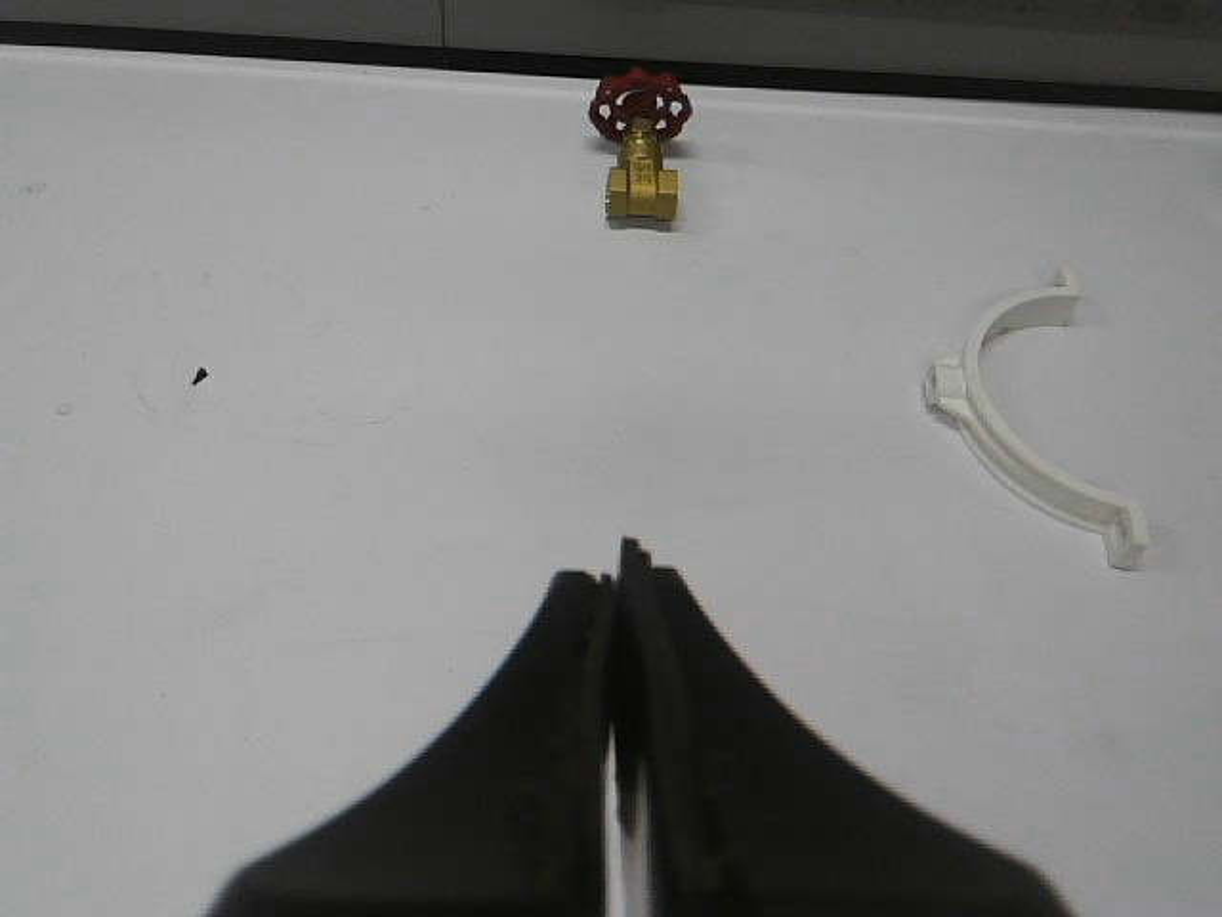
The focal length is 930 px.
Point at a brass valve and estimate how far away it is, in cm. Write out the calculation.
Pixel: (638, 109)
Edge pixels: (633, 216), (643, 69)
Span in the image = √((643 − 633)² + (216 − 69)²) = 147 px
Physical span ≈ 7.5 cm
Depth = focal length × physical span / span in the image = 930 × 7.5 / 147 = 47.4 cm
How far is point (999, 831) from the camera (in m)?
0.30
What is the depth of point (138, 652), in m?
0.32
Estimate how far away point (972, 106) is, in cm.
54.6
